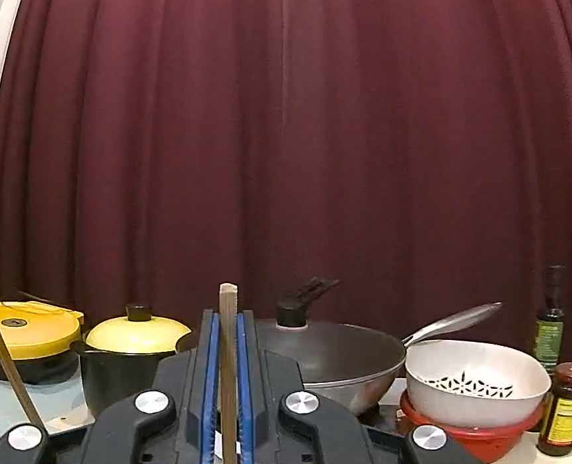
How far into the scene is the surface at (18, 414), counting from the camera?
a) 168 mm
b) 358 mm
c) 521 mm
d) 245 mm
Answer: c) 521 mm
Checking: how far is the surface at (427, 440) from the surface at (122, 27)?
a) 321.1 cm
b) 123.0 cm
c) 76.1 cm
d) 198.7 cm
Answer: b) 123.0 cm
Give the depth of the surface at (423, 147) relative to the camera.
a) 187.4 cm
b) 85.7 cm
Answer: b) 85.7 cm
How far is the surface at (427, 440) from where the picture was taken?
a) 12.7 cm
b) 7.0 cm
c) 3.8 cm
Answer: b) 7.0 cm
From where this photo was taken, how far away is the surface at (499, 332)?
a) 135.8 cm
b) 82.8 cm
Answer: b) 82.8 cm
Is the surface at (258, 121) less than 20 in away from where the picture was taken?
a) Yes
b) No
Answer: b) No
